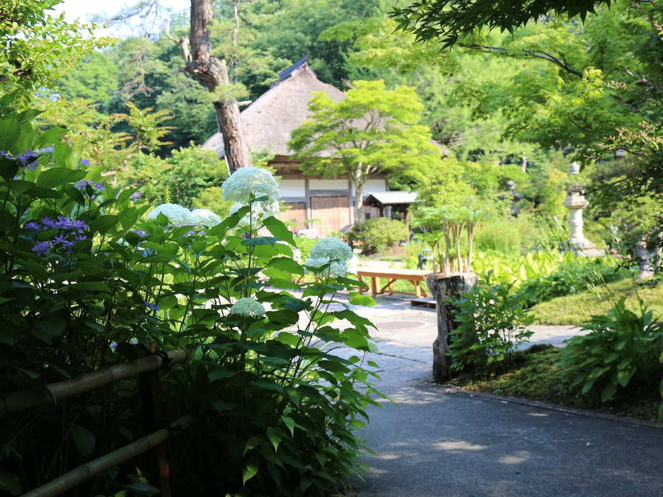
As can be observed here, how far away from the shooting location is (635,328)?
404 cm

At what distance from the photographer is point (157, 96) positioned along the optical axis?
116 feet

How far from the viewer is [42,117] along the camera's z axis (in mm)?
11495

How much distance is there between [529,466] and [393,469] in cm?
72

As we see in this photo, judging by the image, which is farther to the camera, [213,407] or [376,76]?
[376,76]

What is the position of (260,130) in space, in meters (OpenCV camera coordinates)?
(-2.68, -4.43, 21.77)

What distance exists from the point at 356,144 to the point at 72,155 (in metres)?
18.9

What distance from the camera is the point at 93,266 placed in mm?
1567

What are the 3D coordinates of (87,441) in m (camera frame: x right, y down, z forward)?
(-0.70, 0.56, 1.67)

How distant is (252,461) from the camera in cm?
217

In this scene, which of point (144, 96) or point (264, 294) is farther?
point (144, 96)

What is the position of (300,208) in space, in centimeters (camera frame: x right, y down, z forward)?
(-119, -153, 2233)

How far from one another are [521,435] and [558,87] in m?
3.32

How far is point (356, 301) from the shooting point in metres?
2.49

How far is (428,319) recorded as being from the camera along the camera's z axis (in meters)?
8.54

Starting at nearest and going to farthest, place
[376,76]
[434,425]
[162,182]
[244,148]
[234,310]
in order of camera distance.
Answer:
[234,310]
[434,425]
[244,148]
[162,182]
[376,76]

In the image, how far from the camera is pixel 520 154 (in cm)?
2982

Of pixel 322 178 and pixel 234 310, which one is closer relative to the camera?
pixel 234 310

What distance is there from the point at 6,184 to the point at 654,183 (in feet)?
12.7

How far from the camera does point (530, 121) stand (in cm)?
516

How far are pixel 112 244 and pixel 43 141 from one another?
1.24 ft

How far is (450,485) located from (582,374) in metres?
1.71

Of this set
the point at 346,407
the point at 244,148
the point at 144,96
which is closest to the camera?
the point at 346,407
